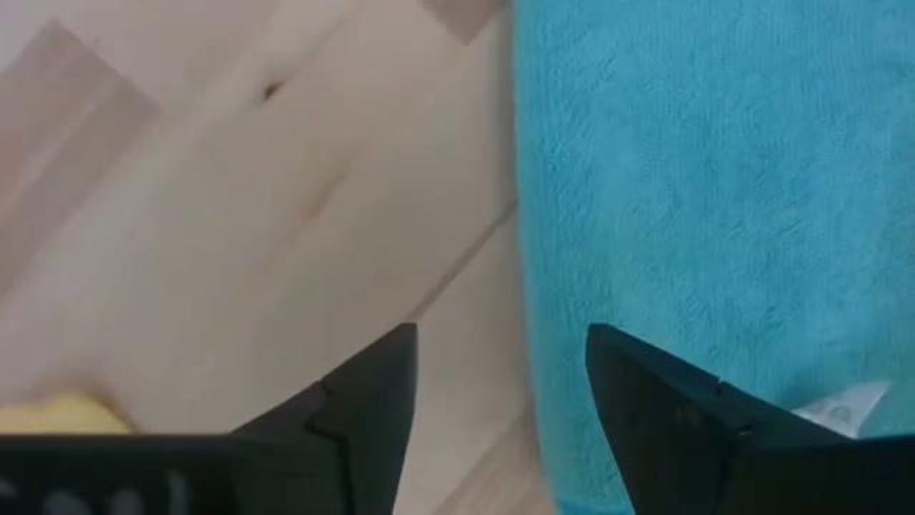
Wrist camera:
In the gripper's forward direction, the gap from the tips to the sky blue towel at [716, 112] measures 5.4 cm.
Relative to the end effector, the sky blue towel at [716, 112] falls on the right.
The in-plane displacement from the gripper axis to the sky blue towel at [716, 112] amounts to 6.9 cm right and 4.8 cm up.
